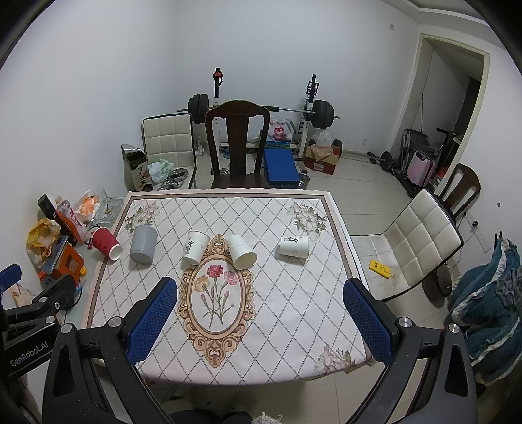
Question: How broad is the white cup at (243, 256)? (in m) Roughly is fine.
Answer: Measured across, the white cup at (243, 256) comes to 0.06 m.

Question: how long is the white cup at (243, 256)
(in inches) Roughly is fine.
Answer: The longest measurement of the white cup at (243, 256) is around 4 in.

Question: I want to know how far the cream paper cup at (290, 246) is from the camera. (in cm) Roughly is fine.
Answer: The distance from the camera to the cream paper cup at (290, 246) is 59 cm.

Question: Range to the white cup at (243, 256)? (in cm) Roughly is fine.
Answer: Along the camera's viewing axis, the white cup at (243, 256) is 54 cm out.

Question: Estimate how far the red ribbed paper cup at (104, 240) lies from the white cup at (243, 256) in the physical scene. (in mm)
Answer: The distance from the white cup at (243, 256) to the red ribbed paper cup at (104, 240) is 472 mm.

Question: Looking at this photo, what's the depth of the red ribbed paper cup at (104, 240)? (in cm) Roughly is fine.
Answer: The depth of the red ribbed paper cup at (104, 240) is 52 cm.

